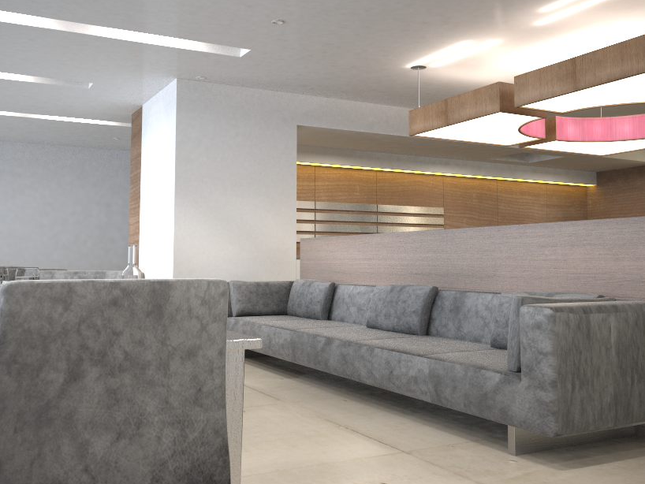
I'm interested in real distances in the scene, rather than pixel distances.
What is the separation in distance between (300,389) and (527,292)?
1.56 meters

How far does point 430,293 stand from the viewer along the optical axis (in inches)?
170

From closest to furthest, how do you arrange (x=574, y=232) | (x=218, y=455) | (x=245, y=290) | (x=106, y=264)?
(x=218, y=455) < (x=574, y=232) < (x=245, y=290) < (x=106, y=264)

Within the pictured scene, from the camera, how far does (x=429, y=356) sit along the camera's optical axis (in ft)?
11.1

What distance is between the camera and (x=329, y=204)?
8620 millimetres

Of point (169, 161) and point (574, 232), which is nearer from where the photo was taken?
point (574, 232)

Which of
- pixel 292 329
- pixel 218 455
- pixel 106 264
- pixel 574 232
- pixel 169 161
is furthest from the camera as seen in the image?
pixel 106 264

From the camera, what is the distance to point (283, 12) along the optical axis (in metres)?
4.70

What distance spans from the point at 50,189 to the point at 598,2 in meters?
8.11

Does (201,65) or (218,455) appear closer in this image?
(218,455)

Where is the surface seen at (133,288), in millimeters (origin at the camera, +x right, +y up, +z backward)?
(-309, -76, -1142)

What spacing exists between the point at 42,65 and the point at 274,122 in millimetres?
2183

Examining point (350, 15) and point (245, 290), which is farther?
point (245, 290)

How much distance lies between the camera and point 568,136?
250 inches

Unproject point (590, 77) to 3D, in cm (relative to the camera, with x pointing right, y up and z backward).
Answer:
(169, 103, -436)

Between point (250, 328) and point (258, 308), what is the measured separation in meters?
0.53

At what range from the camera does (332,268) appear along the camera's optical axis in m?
5.87

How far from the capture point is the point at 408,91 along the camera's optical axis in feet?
22.8

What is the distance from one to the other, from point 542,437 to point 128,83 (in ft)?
16.9

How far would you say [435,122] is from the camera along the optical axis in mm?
5746

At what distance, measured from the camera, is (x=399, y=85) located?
669 cm

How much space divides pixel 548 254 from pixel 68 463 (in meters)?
3.13

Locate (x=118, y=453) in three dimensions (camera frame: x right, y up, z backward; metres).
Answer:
(-0.33, -0.34, -1.15)
